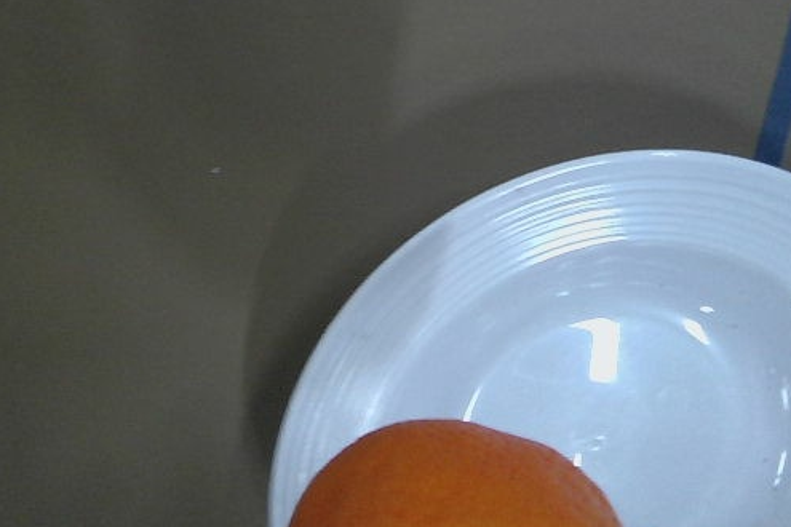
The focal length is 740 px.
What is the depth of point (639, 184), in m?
0.213
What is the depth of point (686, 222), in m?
0.220
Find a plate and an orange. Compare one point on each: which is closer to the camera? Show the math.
Plate: at (678, 316), depth ≈ 24.9 cm
Orange: at (419, 479), depth ≈ 13.8 cm
Compare the depths: 13.8 < 24.9
Closer to the camera: orange
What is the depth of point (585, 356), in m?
0.247
